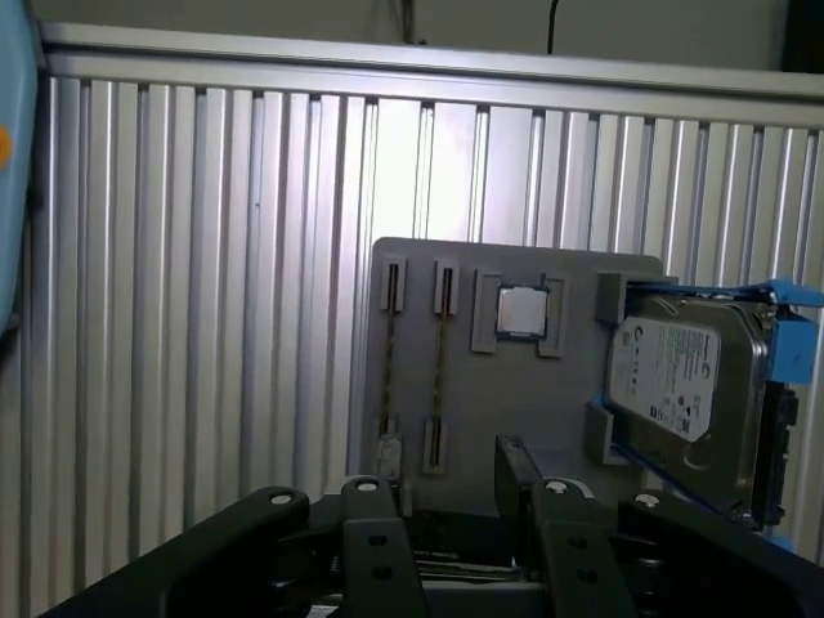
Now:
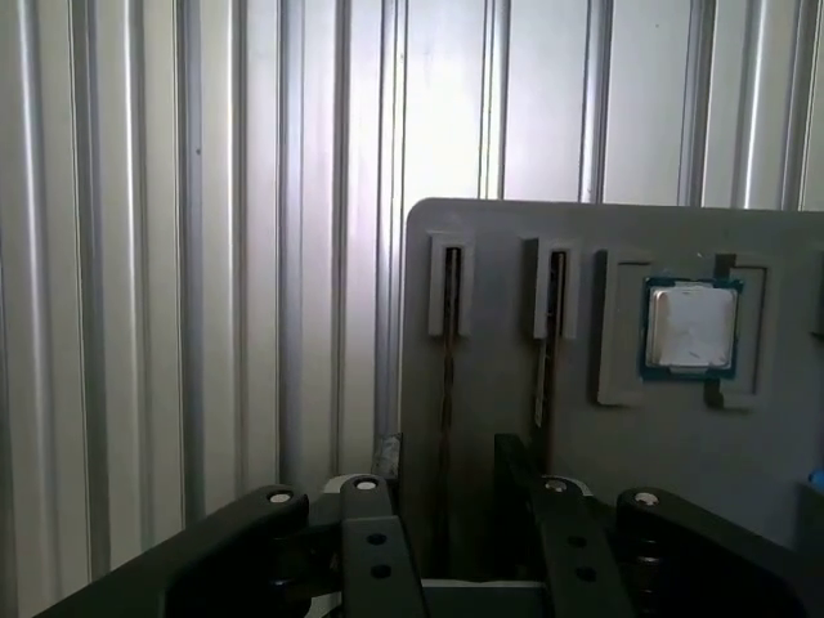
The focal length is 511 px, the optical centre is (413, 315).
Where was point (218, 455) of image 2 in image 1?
[260, 376]
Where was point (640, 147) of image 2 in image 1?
[502, 212]
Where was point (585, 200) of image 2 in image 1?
[471, 240]
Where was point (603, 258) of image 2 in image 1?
[475, 272]
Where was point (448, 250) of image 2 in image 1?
[391, 266]
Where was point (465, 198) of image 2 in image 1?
[402, 238]
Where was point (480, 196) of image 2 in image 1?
[412, 237]
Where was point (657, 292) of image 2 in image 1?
[503, 291]
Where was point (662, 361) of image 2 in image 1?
[506, 329]
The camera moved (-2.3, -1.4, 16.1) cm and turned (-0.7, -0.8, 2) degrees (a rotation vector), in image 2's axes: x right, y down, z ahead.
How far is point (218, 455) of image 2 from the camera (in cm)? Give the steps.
In image 1: (260, 376)
Lens distortion: small
With the camera's turn undone = (260, 376) rotated by (0.7, 0.8, -2) degrees = (270, 375)
Disparity in y = 375 - 455 = -80 px
Pixels from centre = 375 - 315 = 60 px
Depth = (focal length * move down - pixels from centre * move ahead) / disparity = (511 * (-1.4) - 60 * 16.1) / (-80) = (-715.4 - 966) / (-80) = -1681.4 / (-80) = 21.0 cm
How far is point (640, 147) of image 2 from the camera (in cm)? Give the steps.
In image 1: (502, 212)
Lens distortion: small
With the camera's turn undone = (502, 212) rotated by (0.7, 0.8, -2) degrees = (506, 202)
Disparity in x = 506 - 640 = -134 px
Pixels from centre = 506 - 413 = 93 px
Depth = (focal length * move right - pixels from centre * move ahead) / disparity = (511 * (-2.3) - 93 * 16.1) / (-134) = (-1175.3 - 1497.3) / (-134) = -2672.6 / (-134) = 19.9 cm
